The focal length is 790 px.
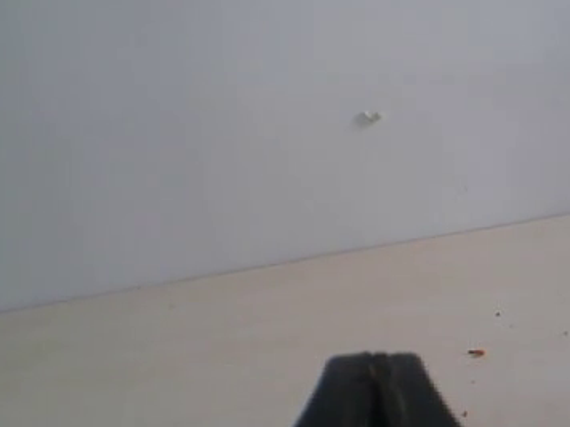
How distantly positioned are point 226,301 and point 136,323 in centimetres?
7.1

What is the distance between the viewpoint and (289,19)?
616 mm

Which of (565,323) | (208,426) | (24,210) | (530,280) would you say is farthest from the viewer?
(24,210)

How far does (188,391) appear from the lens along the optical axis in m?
0.535

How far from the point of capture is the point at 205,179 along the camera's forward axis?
0.664 metres

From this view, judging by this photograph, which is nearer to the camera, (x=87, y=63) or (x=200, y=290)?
(x=87, y=63)

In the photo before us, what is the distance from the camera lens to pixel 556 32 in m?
0.643

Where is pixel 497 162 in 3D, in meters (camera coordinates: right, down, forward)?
(0.189, -0.046, 0.687)

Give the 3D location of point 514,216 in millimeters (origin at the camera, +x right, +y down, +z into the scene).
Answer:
(212, 3, 713)

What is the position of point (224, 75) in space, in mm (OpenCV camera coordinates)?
(-47, -109, 629)

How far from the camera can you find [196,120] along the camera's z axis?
0.641 meters

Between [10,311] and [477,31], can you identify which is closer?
[477,31]

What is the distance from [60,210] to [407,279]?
287 millimetres

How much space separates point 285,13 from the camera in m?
0.613

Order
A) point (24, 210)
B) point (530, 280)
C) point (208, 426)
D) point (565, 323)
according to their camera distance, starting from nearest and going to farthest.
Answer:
point (208, 426)
point (565, 323)
point (530, 280)
point (24, 210)

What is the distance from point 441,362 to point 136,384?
20.7 centimetres

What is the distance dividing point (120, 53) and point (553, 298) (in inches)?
14.76

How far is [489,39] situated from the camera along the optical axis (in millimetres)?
640

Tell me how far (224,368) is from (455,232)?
0.878 feet

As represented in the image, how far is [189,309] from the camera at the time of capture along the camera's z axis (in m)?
0.646

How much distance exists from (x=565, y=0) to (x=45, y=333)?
0.498m

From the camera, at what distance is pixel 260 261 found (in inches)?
27.59

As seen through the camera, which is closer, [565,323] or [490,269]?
[565,323]
